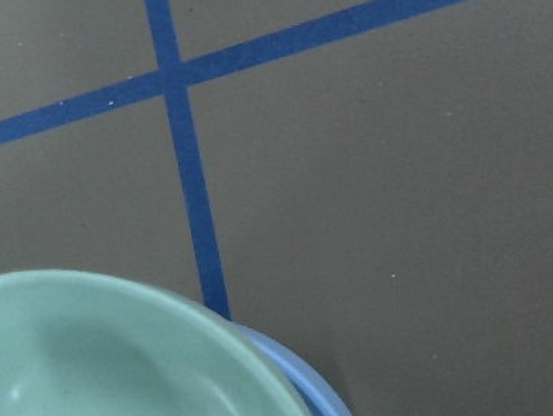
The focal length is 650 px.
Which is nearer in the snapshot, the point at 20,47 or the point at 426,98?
the point at 426,98

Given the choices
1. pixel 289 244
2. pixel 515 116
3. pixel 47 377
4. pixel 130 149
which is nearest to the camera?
pixel 47 377

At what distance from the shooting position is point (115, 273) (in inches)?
10.27

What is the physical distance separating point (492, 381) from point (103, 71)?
18.7 centimetres

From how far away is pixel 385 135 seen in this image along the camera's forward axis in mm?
227

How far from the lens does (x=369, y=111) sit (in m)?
0.229

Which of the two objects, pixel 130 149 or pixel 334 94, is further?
pixel 130 149

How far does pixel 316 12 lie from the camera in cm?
23.5

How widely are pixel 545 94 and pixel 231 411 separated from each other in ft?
0.459

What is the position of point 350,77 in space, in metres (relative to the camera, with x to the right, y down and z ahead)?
(0.026, -0.047, 0.231)

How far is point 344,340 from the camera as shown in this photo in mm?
231

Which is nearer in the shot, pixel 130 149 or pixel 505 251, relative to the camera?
pixel 505 251

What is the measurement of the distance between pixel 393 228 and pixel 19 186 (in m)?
0.158

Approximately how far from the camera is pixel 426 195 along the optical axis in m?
0.222

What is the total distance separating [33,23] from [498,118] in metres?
0.191

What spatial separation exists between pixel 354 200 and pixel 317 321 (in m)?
0.046

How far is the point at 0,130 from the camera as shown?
0.916ft

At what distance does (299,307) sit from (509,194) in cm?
8.3

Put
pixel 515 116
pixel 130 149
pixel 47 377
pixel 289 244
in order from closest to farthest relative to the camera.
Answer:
pixel 47 377, pixel 515 116, pixel 289 244, pixel 130 149

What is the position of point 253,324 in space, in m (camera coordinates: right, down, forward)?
(-0.008, 0.043, 0.242)

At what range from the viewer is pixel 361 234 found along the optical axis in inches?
9.04

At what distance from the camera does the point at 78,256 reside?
0.266m

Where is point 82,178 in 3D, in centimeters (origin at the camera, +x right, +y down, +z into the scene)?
(-7.9, -1.2, 26.6)
